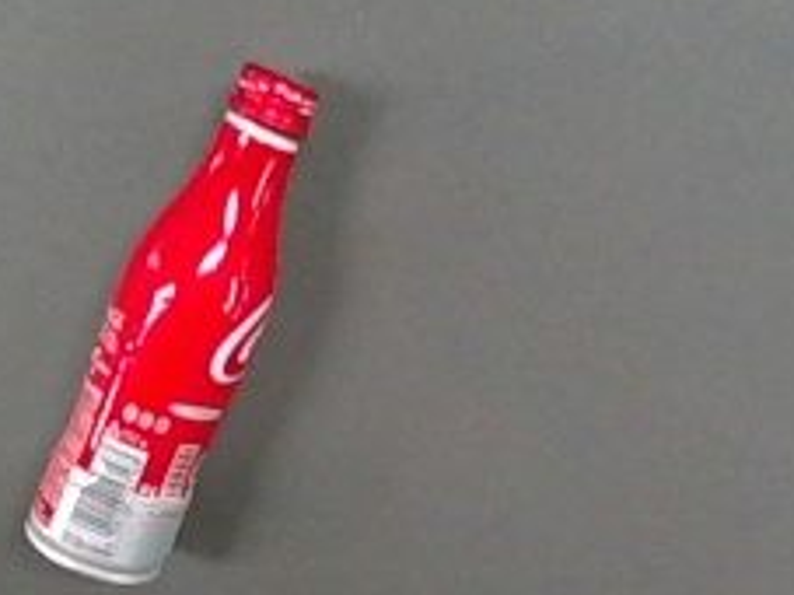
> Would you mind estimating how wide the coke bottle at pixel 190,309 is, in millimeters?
49 millimeters.
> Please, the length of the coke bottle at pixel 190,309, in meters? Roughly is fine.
0.18 meters.
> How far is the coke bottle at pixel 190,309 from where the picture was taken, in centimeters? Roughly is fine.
46 centimeters.
